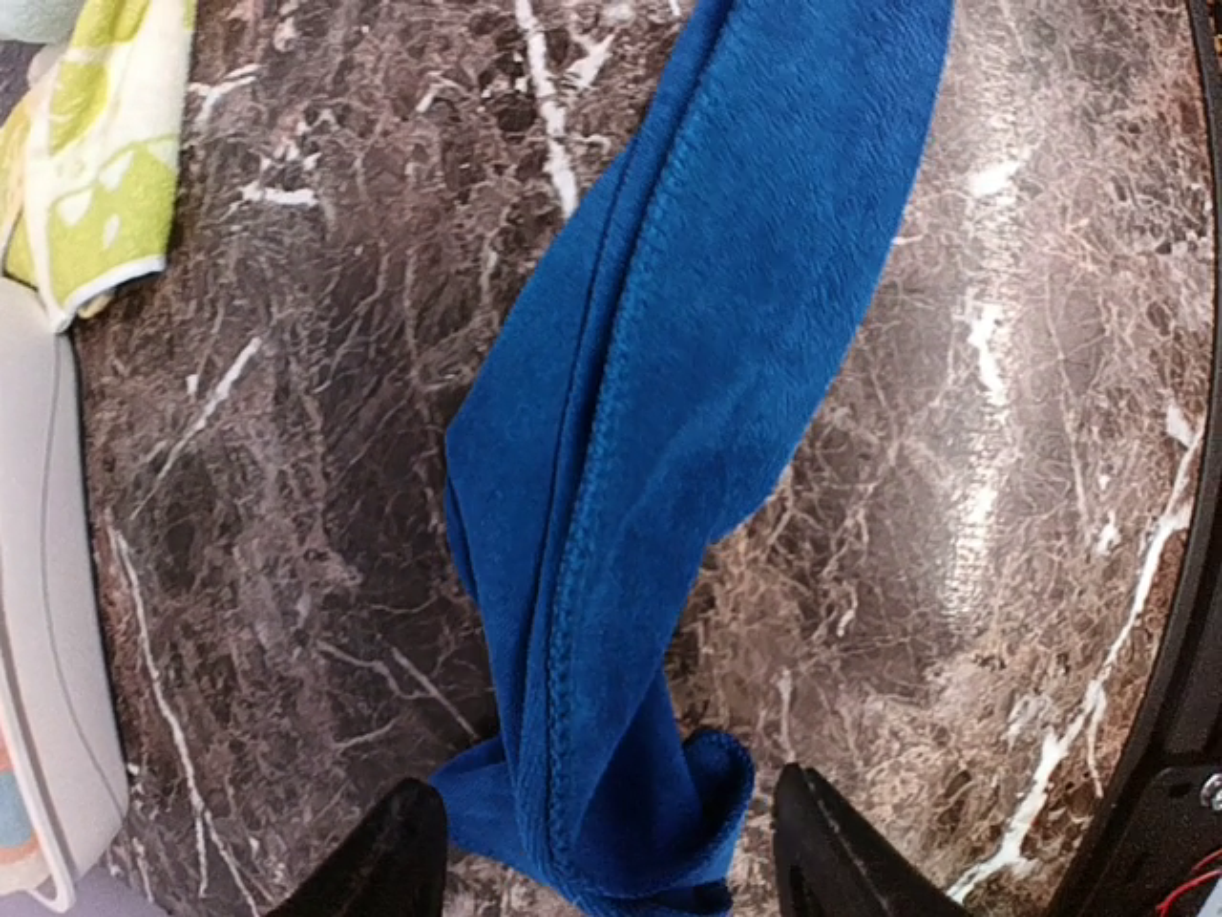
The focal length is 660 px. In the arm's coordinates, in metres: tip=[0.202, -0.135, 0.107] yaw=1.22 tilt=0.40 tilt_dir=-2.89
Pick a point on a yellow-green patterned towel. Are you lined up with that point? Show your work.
Yellow-green patterned towel: pixel (90, 138)
Spot straight below the gripper: (684, 614)
Gap right in the picture ≈ -0.247 m
Gap up in the picture ≈ 0.189 m
Picture right, in the arm's axes = (cos(yaw), sin(yaw)) = (cos(1.22), sin(1.22)) = (0.344, 0.939)
Picture up, in the arm's axes = (-sin(yaw), cos(yaw)) = (-0.939, 0.344)
Move = gap right × picture right + gap up × picture up = -0.247 × (0.344, 0.939) + 0.189 × (-0.939, 0.344) = (-0.262, -0.167) m
New position = tip + move = (0.202, -0.135) + (-0.262, -0.167) = (-0.060, -0.302) m
Distance to move = √((-0.262)² + (-0.167)²) = 0.311 m
Lined up (within 0.02 m)? 0.311 ≥ 0.02, so no
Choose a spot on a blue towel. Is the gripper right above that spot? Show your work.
Blue towel: pixel (663, 362)
Spot straight below the gripper: (684, 614)
Gap right in the picture ≈ -0.004 m
Gap up in the picture ≈ 0.072 m
Picture right, in the arm's axes = (cos(yaw), sin(yaw)) = (cos(1.22), sin(1.22)) = (0.344, 0.939)
Picture up, in the arm's axes = (-sin(yaw), cos(yaw)) = (-0.939, 0.344)
Move = gap right × picture right + gap up × picture up = -0.004 × (0.344, 0.939) + 0.072 × (-0.939, 0.344) = (-0.069, 0.021) m
New position = tip + move = (0.202, -0.135) + (-0.069, 0.021) = (0.133, -0.114) m
Distance to move = √((-0.069)² + 0.021²) = 0.072 m
Lined up (within 0.02 m)? 0.072 ≥ 0.02, so no
